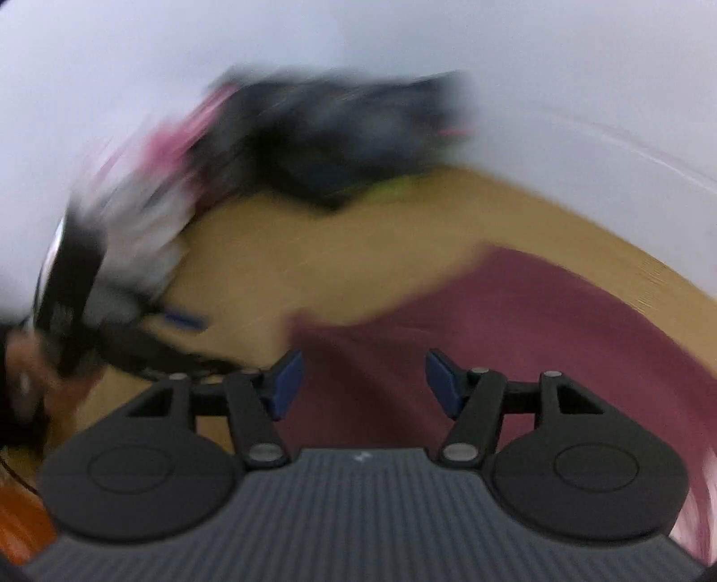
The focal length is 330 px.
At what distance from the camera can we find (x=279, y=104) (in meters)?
0.522

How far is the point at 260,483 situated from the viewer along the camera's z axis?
0.172ft

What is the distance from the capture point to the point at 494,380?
93 millimetres

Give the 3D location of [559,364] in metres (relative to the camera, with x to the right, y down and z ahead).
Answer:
(0.175, 0.049, 0.262)

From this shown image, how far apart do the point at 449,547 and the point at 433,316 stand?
297 millimetres

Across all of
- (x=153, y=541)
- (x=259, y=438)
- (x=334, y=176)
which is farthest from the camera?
(x=334, y=176)

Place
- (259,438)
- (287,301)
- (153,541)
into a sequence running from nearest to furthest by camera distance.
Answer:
(153,541) < (259,438) < (287,301)

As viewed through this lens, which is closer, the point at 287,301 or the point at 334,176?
the point at 287,301

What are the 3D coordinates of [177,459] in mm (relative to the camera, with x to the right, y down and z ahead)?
(-38, 30, 55)

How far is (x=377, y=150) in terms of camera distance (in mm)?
493

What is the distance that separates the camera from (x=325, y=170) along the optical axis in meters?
0.539

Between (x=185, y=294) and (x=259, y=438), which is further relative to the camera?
(x=185, y=294)

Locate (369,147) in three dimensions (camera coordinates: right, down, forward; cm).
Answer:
(0.6, -26.3, 49.6)

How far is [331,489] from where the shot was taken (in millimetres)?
52

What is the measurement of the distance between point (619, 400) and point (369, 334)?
0.245 metres

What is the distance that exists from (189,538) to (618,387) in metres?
0.320

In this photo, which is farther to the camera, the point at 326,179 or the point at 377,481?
the point at 326,179

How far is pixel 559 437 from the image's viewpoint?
6.0 cm

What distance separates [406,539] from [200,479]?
0.127 ft

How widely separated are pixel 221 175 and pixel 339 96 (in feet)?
0.908

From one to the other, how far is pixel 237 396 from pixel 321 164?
21.26 inches

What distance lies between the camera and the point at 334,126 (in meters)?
0.501

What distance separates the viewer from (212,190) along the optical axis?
58.9 cm
